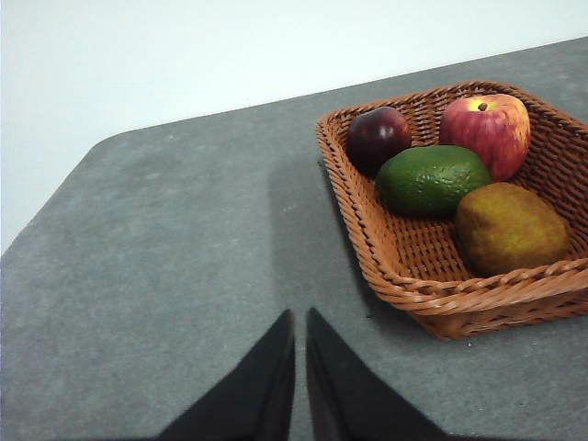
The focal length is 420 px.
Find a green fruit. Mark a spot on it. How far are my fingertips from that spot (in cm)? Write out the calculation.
Where the fingertips would meet: at (304, 321), depth: about 12.3 cm
Green fruit: at (424, 181), depth: about 30.9 cm
Ahead = object depth - fingertip depth = 30.9 - 12.3 = 18.6 cm
Right of the fingertips: about 9.0 cm
Down from the fingertips: about -5.9 cm
Distance = sqrt(ahead^2 + right^2 + down^2) = sqrt(18.6^2 + 9.0^2 + (-5.9)^2) = 21.5 cm
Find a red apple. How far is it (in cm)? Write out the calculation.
Position in the image: (491, 124)
Opposite edges: (452, 102), (525, 153)
Size in pixels = sqrt((525 - 452)^2 + (153 - 102)^2) = 89 px
Physical size: about 7.2 cm
Depth = focal length * physical size / size in pixels = 420 * 7.2 / 89 = 34.0 cm
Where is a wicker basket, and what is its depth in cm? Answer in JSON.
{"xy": [411, 262], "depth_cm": 29.8}
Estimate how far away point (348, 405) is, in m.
0.074
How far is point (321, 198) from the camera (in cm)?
41.3
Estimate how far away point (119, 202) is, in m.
0.486
